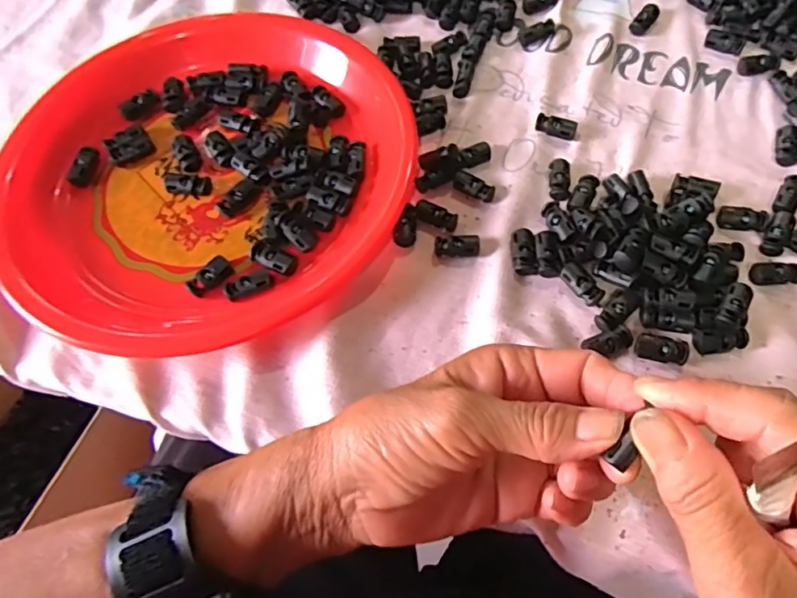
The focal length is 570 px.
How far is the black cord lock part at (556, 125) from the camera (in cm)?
38.9
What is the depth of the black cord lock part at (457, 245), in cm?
34.7
